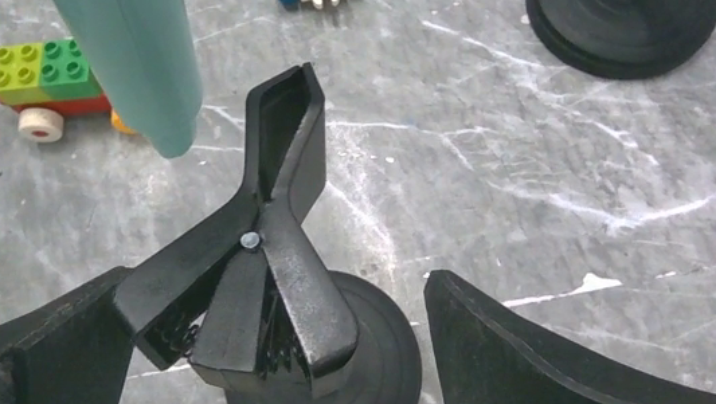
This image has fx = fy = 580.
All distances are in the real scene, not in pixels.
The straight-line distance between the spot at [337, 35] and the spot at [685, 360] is 11.1 in.
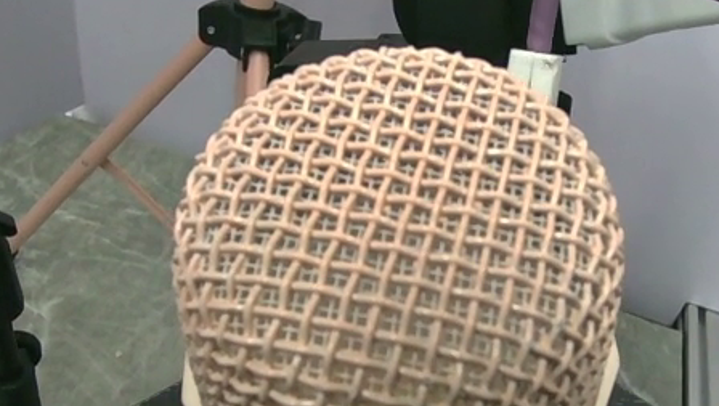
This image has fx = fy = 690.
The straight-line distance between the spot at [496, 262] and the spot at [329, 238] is 0.6 in.
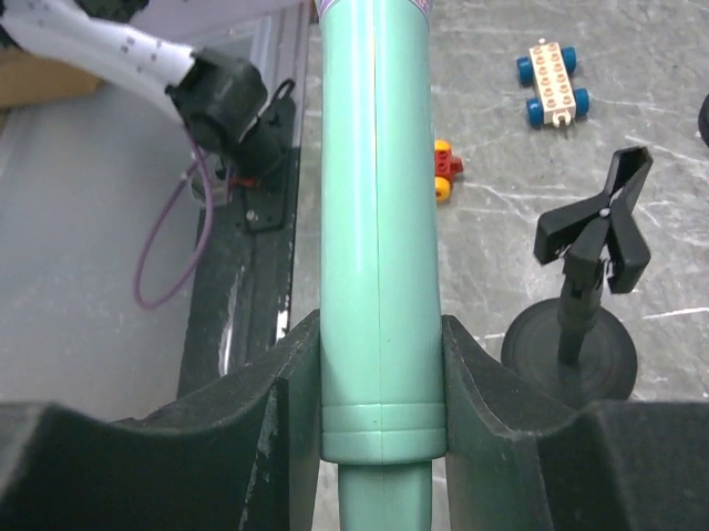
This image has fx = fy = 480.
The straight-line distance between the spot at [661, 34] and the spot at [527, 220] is 11.0 in.
